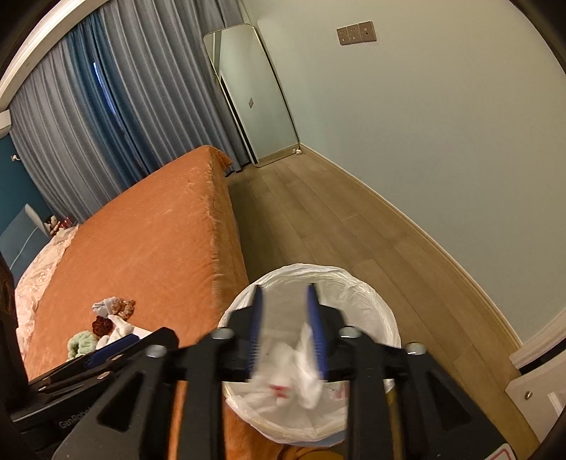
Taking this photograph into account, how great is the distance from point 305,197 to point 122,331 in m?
1.294

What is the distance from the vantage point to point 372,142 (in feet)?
3.201

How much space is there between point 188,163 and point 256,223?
0.570 metres

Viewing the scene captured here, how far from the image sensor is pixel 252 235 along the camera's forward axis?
130.6 cm

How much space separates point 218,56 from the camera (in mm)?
1394

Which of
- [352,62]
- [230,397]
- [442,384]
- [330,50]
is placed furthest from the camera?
[330,50]

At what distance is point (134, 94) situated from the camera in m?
1.281

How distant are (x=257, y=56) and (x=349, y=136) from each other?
4.272 feet

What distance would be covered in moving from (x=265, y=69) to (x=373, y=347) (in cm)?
221.7

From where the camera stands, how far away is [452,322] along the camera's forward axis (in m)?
0.615

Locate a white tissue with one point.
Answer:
[308, 375]

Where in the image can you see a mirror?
(255, 96)

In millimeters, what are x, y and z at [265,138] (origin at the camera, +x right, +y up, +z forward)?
(-177, 953, 1976)

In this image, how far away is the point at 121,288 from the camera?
518mm

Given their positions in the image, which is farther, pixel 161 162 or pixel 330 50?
pixel 161 162

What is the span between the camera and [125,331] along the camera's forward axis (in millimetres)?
344

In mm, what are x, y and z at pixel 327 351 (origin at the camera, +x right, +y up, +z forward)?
(15, -39, 68)

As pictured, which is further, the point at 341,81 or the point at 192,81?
the point at 192,81

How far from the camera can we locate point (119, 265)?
0.615 meters
